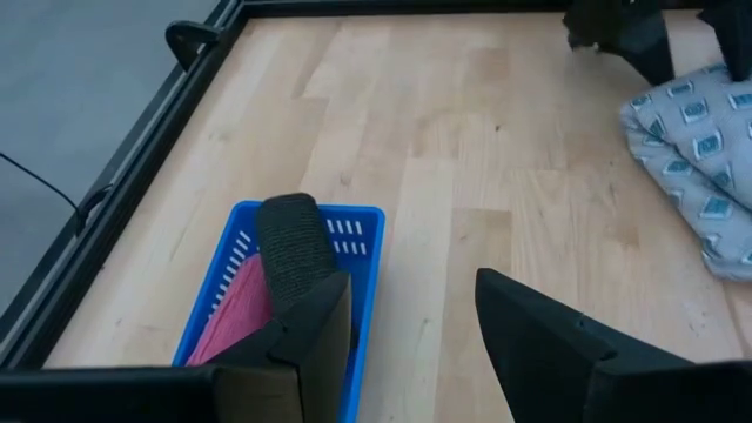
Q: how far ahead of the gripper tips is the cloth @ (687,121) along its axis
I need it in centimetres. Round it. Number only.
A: 18
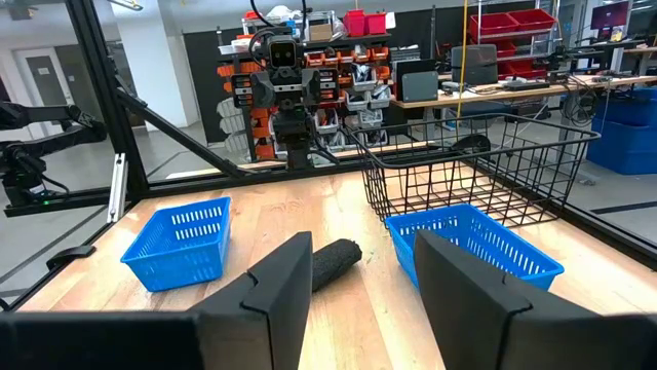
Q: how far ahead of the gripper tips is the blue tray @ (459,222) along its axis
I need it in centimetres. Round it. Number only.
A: 27
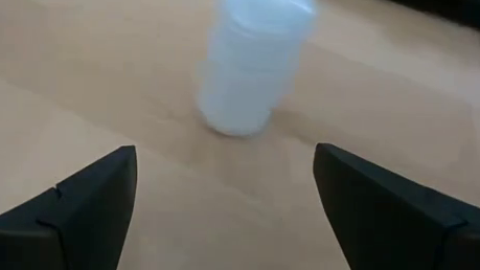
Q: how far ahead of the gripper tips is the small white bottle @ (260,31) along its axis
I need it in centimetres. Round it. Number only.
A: 1
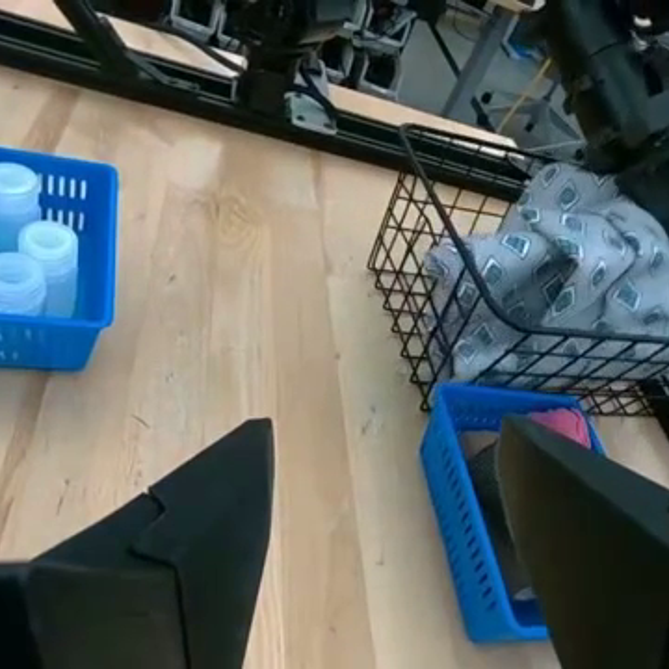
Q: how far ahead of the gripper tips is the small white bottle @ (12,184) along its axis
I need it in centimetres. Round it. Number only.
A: 28
